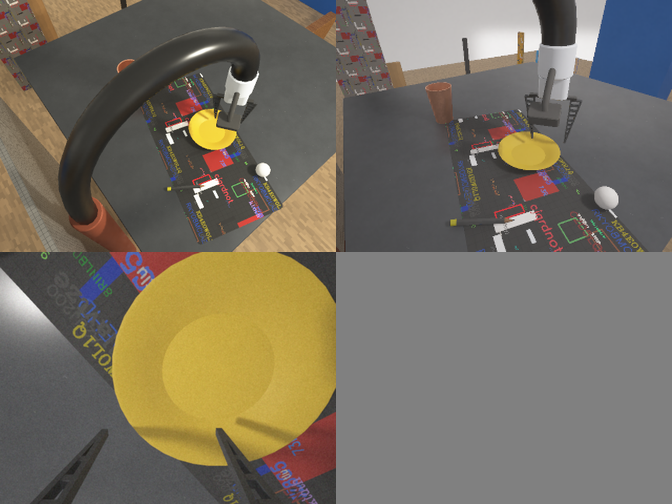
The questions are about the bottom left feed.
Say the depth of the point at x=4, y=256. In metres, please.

0.114 m

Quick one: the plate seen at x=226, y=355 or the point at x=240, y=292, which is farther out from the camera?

the plate seen at x=226, y=355

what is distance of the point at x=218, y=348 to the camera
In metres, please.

0.126 m

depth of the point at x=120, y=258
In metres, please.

0.113 m

